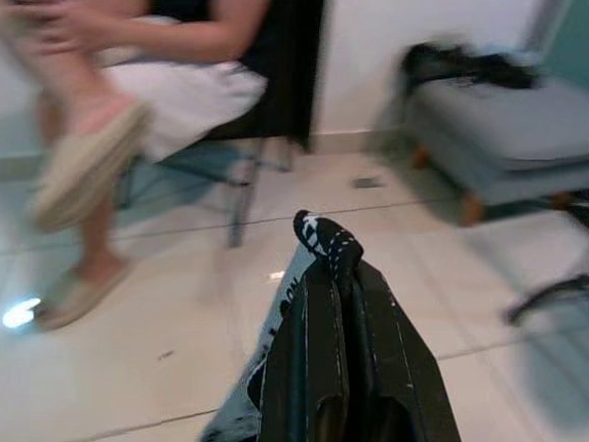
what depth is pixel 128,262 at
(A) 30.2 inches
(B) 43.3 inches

B

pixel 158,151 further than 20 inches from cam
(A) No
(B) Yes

B

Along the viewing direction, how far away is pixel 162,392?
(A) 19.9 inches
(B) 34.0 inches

B

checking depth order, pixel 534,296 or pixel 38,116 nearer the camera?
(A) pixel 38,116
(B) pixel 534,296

A

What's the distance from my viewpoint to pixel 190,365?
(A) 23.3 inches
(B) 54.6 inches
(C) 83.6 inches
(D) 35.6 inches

D

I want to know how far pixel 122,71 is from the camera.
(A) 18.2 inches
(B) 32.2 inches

B

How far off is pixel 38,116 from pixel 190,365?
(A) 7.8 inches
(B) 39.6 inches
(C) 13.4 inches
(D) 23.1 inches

D

